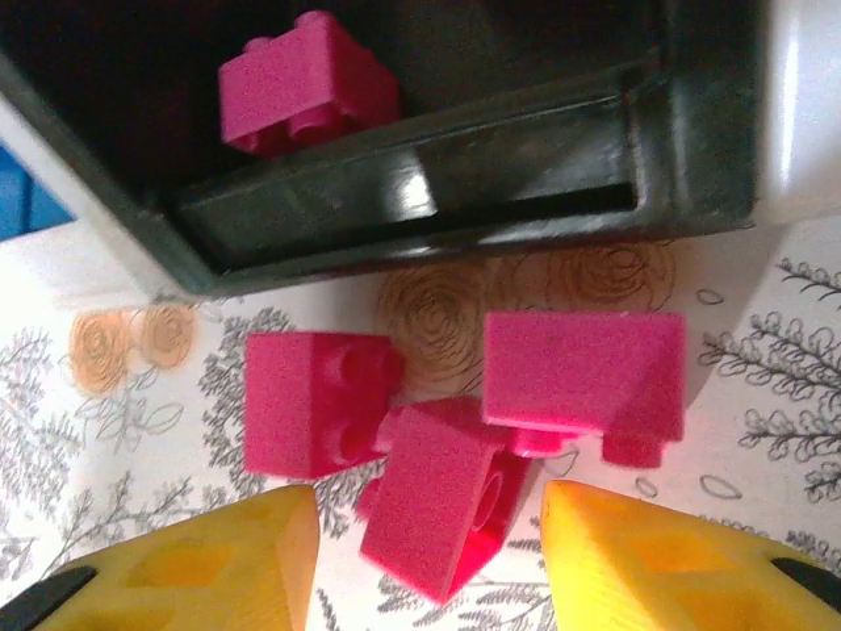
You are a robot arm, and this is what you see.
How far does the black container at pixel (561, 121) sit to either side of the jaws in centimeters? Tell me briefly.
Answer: Estimate: 1.8 centimetres to the right.
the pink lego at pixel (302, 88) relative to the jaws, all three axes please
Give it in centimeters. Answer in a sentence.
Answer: It needs 2.7 centimetres to the left, 6.9 centimetres up and 4.9 centimetres forward.
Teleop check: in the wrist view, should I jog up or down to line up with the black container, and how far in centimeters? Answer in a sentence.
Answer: You need 6.6 centimetres up.
